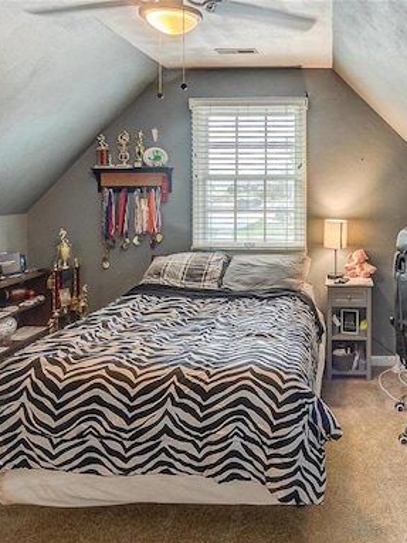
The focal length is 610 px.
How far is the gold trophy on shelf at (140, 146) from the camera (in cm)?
505.5
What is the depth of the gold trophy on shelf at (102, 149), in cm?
504.3
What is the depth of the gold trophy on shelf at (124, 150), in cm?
504.7
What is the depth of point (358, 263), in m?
4.887
